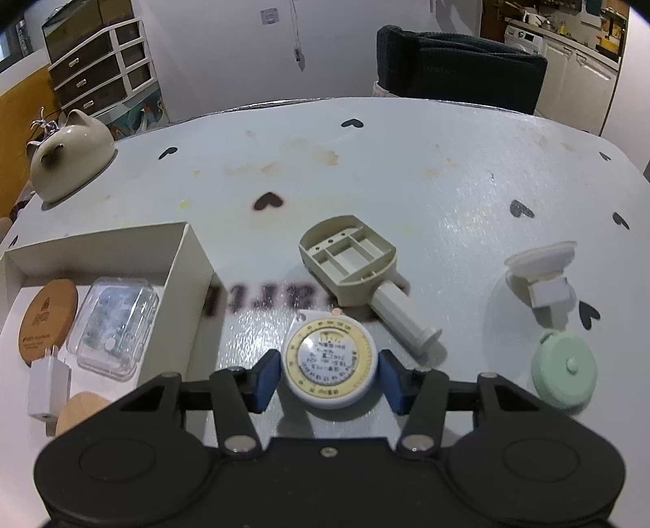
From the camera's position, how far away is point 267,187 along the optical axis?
0.273 m

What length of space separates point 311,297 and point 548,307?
0.170 m

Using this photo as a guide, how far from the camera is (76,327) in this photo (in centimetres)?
18.9

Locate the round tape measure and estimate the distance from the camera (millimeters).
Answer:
(330, 368), 129 millimeters

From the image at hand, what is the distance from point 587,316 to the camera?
0.547 ft

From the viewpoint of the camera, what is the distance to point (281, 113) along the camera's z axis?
379 millimetres

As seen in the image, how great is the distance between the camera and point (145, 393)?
72 millimetres

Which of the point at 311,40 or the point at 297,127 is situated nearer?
the point at 297,127

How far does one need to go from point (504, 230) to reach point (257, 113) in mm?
371

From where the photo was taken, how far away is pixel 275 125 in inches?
13.96

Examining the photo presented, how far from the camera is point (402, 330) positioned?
6.37 inches

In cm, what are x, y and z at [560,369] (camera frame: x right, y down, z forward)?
(13.7, 5.2, 13.7)

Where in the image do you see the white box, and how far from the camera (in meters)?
(194, 260), 0.181 meters

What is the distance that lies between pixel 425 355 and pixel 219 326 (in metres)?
0.132

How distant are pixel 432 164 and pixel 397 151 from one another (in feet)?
0.134

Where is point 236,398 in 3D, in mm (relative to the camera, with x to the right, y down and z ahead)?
(-26, 31, 74)

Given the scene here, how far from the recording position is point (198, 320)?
18.7 cm

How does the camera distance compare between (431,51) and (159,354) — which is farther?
(431,51)

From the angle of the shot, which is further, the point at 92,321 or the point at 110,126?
the point at 110,126
